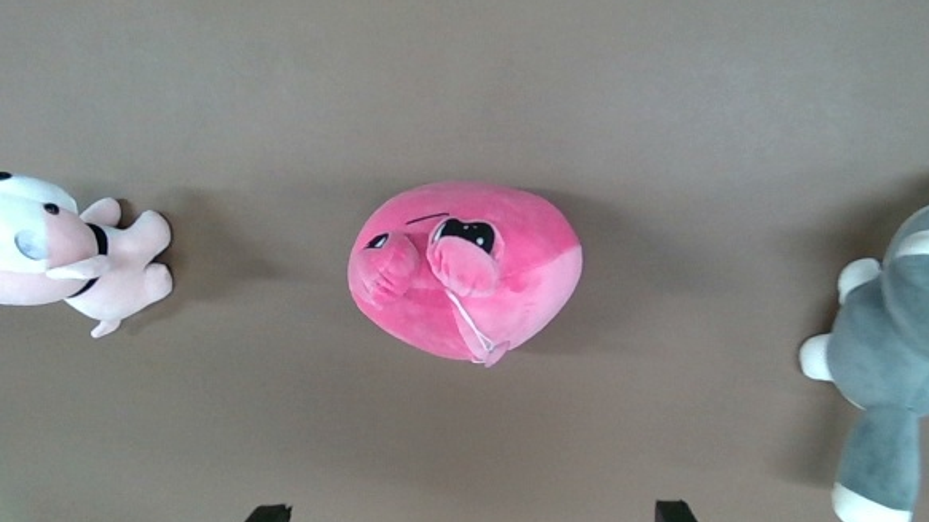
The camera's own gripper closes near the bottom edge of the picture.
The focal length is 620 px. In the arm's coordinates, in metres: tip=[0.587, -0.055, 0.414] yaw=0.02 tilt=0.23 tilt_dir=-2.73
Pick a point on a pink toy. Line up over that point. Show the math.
Pink toy: pixel (462, 269)
Where the gripper would land: (594, 263)
Gap right in the image ≈ -0.069 m
Gap up in the image ≈ 0.024 m
Image right, in the arm's axes = (cos(yaw), sin(yaw)) = (cos(0.02), sin(0.02)) = (1.000, 0.020)
Image up, in the arm's axes = (-sin(yaw), cos(yaw)) = (-0.020, 1.000)
Move = gap right × image right + gap up × image up = -0.069 × (1.000, 0.020) + 0.024 × (-0.020, 1.000) = (-0.069, 0.023) m
Target = tip + move = (0.587, -0.055) + (-0.069, 0.023) = (0.518, -0.032) m
Distance to move = √((-0.069)² + 0.023²) = 0.073 m
Lined up already (within 0.02 m)? 0.073 ≥ 0.02, so no
